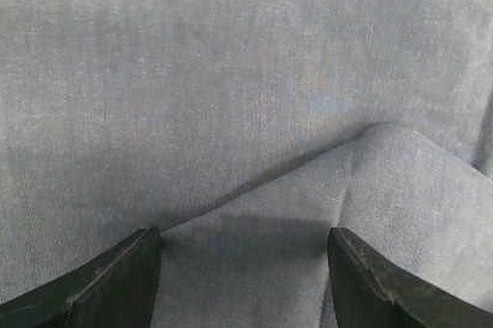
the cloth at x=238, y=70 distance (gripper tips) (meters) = 0.05
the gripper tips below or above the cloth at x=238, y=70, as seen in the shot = below
